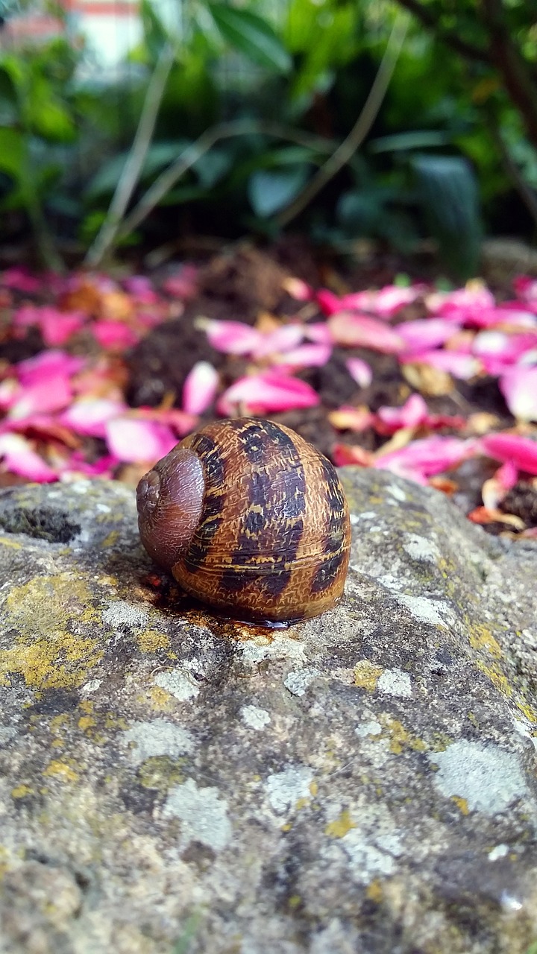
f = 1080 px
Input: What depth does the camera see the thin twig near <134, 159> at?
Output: 614 millimeters.
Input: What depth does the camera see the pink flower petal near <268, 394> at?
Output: 434 millimeters.
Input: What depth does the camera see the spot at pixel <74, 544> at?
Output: 313 millimeters.
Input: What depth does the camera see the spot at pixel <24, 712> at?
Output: 259 millimeters.
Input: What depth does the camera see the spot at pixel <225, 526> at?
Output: 274 millimeters.
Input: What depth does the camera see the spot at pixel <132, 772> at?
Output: 249 millimeters.
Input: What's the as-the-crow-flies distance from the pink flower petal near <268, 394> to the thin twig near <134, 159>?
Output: 244 millimeters.
